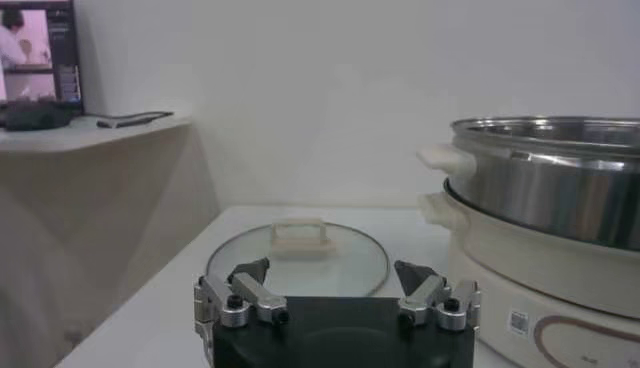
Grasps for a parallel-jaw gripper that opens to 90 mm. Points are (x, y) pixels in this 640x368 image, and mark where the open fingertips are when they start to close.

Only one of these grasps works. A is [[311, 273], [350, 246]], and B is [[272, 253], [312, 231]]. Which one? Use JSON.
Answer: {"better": "B", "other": "misses"}

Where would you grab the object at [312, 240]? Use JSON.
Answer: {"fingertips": [[279, 254], [312, 229]]}

